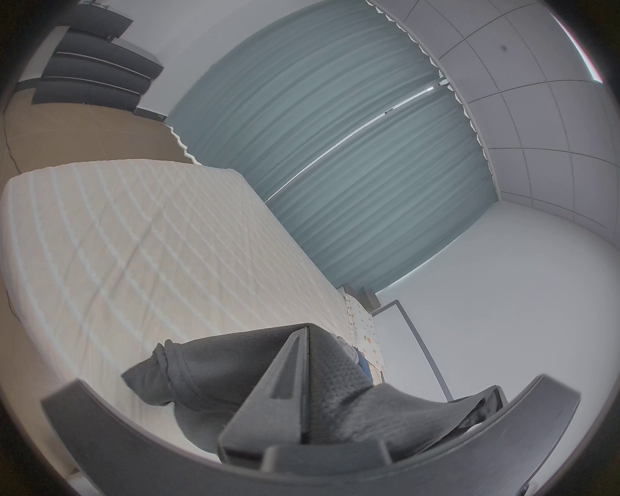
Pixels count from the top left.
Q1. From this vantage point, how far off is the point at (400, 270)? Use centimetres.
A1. 191.7 centimetres.

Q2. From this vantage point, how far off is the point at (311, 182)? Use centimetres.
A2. 158.3 centimetres.

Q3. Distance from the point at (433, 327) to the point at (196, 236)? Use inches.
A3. 70.2 inches.

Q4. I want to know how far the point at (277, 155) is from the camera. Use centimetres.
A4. 149.1 centimetres.

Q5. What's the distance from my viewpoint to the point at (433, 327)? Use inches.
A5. 46.3 inches.

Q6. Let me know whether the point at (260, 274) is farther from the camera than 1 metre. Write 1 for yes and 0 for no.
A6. 0

